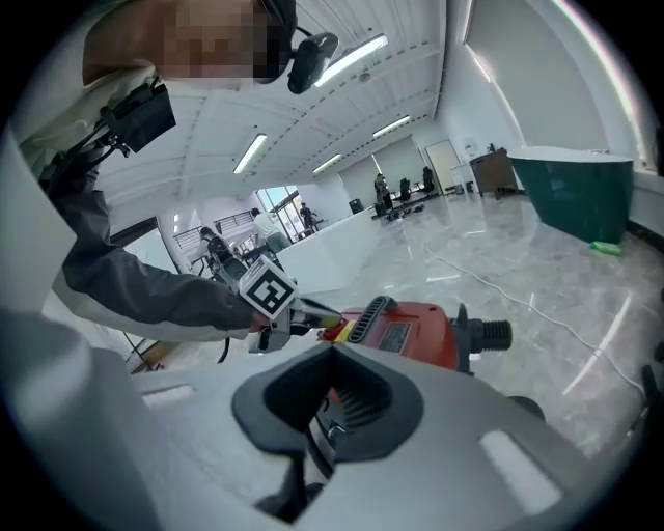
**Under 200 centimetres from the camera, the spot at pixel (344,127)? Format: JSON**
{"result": false}

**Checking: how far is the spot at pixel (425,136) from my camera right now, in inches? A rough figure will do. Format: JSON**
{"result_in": 166}

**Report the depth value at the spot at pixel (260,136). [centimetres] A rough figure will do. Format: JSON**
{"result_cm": 212}

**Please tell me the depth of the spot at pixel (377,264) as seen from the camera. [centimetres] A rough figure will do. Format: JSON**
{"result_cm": 168}

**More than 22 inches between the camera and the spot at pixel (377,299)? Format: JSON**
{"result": false}

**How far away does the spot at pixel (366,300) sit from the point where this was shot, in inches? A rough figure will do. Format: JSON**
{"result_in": 45}

